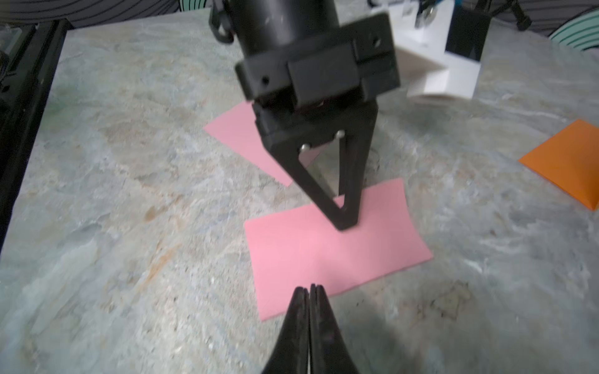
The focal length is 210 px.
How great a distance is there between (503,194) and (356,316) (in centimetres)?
15.6

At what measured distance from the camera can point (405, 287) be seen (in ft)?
0.441

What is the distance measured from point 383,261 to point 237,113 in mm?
209

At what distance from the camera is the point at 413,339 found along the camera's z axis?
119mm

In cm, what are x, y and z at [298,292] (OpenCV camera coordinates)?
(-0.3, 4.5, 9.5)

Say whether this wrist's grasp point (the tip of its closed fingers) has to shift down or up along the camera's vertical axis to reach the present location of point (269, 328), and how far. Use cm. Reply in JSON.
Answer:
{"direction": "down", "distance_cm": 2.8}

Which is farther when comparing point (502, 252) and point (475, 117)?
point (475, 117)

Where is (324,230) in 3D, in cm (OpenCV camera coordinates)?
(1.5, 3.2, 15.5)

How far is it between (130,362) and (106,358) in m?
0.015

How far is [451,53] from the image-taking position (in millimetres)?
124

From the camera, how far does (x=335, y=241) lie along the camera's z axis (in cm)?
15.1

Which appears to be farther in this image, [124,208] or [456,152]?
[456,152]

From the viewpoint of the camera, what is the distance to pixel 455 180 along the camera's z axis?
182 millimetres

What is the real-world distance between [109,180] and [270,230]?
0.162 meters

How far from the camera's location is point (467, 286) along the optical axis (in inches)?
5.31

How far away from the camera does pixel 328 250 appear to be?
5.79 inches

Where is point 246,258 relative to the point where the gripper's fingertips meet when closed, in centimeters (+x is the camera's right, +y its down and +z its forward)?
(-4.1, -0.3, 5.1)

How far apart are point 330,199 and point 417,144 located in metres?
0.125

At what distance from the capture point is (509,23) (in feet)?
1.266

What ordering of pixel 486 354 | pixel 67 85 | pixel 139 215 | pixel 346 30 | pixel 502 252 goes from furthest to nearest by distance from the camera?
1. pixel 67 85
2. pixel 139 215
3. pixel 502 252
4. pixel 486 354
5. pixel 346 30

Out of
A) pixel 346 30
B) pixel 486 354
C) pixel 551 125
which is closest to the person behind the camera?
pixel 346 30

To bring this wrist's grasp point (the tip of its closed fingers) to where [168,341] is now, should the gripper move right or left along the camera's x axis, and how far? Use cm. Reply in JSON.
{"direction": "left", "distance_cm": 7.9}

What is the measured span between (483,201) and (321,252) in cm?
13.9

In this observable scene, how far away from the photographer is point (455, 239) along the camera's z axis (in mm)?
152

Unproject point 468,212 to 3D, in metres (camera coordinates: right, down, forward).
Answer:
(0.128, 0.020, 0.164)

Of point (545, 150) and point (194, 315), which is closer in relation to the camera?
point (194, 315)

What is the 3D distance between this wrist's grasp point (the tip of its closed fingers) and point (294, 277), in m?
0.043
